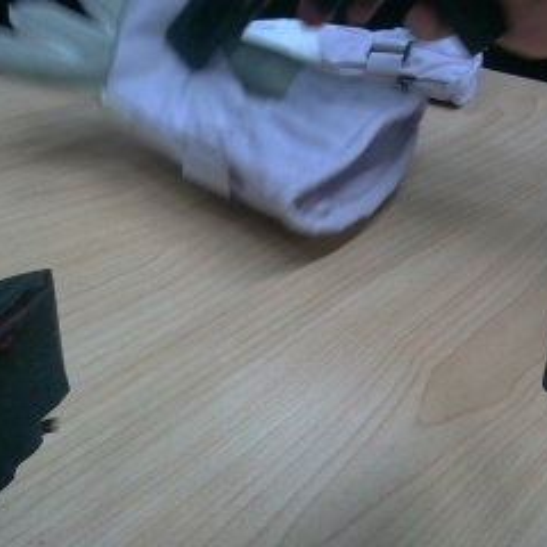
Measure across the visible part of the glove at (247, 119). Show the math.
Real span ≈ 23.0 cm
Edge pixels: (11, 29), (401, 178)
Span in the image = sqrt((401 - 11)^2 + (178 - 29)^2) = 417 px
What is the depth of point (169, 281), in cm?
20.8
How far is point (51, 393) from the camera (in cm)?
8.2
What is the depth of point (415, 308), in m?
0.194
